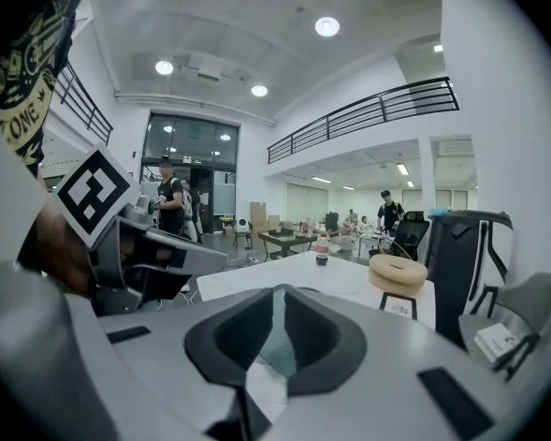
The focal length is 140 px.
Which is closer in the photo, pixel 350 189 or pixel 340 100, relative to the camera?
pixel 340 100

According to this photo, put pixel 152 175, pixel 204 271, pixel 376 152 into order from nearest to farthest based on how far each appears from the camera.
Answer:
pixel 204 271, pixel 376 152, pixel 152 175

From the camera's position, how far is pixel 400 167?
2.820 meters

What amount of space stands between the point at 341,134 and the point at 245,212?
435.6cm

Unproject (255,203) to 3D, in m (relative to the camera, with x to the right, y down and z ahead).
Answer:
(-0.813, -0.698, 5.792)

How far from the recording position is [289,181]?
21.514 ft

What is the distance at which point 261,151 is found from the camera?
5766 millimetres

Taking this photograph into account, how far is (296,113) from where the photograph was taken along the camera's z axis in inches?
175.02

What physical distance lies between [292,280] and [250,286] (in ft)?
0.545

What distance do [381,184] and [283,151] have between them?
406.1 centimetres

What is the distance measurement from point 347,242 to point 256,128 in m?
5.657

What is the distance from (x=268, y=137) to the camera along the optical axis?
581.2 cm

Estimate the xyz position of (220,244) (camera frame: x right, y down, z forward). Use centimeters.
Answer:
(-157.0, 68.8, 384.1)

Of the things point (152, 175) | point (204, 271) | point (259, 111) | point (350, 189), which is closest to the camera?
point (204, 271)

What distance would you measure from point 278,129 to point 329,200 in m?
4.011

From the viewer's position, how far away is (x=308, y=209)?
7.005 m

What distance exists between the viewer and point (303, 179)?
6544 millimetres

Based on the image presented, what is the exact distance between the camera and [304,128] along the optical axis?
410.3 centimetres

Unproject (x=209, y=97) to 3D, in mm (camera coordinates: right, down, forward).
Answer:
(-2445, -4496, 3969)

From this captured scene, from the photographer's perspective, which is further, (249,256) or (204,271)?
(249,256)

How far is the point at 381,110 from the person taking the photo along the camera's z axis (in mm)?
2130

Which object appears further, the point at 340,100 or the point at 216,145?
the point at 216,145

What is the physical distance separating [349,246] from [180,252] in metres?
3.593
